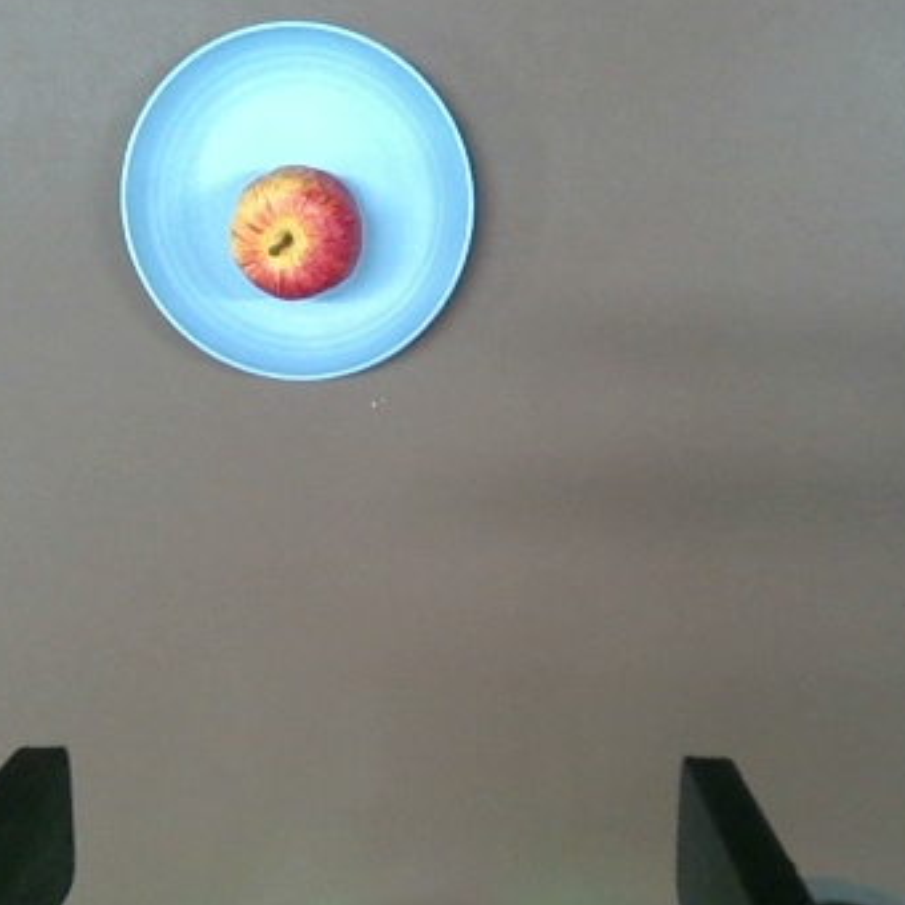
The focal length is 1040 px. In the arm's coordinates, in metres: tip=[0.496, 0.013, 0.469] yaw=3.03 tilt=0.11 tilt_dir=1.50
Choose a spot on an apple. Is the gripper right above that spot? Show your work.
Apple: at (294, 216)
Where the gripper would land: (421, 374)
Error right in the picture ≈ -0.065 m
Error up in the picture ≈ 0.094 m
Picture right, in the arm's axes = (cos(yaw), sin(yaw)) = (cos(3.03), sin(3.03)) = (-0.994, 0.111)
Picture up, in the arm's axes = (-sin(yaw), cos(yaw)) = (-0.111, -0.994)
Move = error right × picture right + error up × picture up = -0.065 × (-0.994, 0.111) + 0.094 × (-0.111, -0.994) = (0.054, -0.101) m
New position = tip + move = (0.496, 0.013) + (0.054, -0.101) = (0.550, -0.088) m
Distance to move = √(0.054² + (-0.101)²) = 0.115 m
Lined up (within 0.02 m)? 0.115 ≥ 0.02, so no
